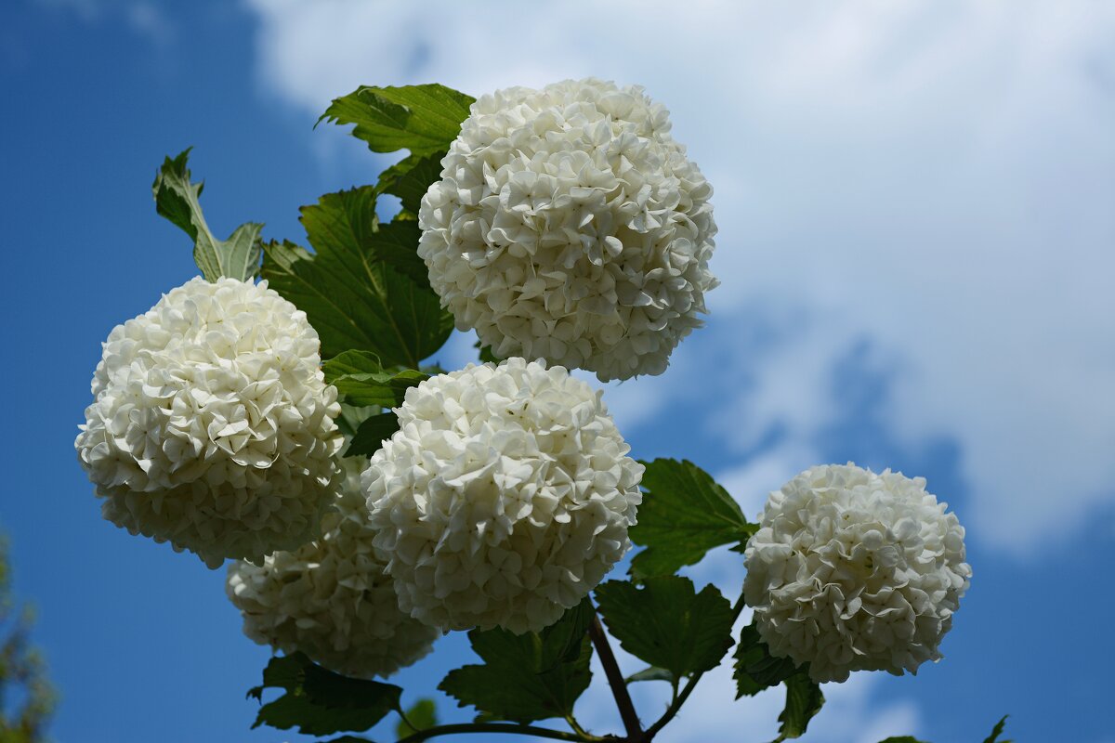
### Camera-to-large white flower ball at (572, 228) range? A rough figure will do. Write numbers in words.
thirty-nine centimetres

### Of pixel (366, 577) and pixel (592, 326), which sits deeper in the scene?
pixel (366, 577)

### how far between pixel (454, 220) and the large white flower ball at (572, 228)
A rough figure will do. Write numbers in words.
three centimetres

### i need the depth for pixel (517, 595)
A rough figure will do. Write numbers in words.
thirty-seven centimetres

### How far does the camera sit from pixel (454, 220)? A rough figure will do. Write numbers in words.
forty centimetres

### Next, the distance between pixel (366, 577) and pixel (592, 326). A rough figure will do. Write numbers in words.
twelve centimetres

